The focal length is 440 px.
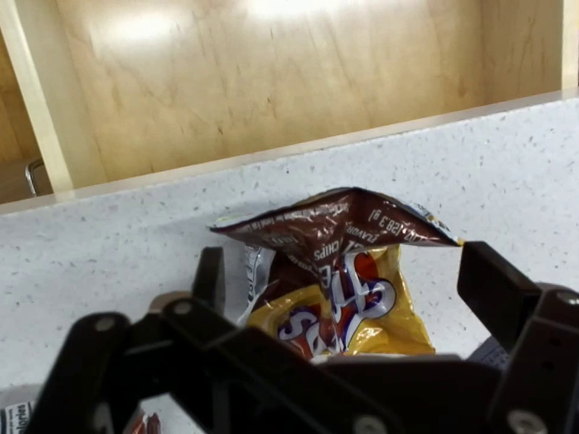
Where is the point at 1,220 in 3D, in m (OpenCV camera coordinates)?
(-0.141, 0.002, 0.208)

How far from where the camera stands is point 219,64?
36.4 centimetres

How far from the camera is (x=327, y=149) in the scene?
235mm

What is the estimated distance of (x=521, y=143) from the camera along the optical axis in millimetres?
254

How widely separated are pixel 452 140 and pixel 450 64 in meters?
0.181

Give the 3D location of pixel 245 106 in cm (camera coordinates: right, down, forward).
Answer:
(-3.8, -9.5, 37.7)

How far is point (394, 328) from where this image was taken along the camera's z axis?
23.8 cm

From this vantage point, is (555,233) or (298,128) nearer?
(555,233)

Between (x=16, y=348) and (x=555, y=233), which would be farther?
(x=555, y=233)

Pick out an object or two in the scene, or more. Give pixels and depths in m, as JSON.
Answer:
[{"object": "white speckled countertop", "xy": [111, 270], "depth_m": 0.227}, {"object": "crumpled brown-and-yellow foil chip bag", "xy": [336, 270], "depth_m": 0.205}]

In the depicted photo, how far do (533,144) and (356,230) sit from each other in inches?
5.15

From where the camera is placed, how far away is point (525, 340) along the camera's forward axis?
9.8 cm

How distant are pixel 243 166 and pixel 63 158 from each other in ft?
0.448

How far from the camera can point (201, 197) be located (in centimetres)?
22.6

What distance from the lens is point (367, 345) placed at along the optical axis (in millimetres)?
237

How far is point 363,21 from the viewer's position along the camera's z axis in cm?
37.4

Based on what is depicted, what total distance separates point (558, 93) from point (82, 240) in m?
0.281

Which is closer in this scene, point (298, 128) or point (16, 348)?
point (16, 348)
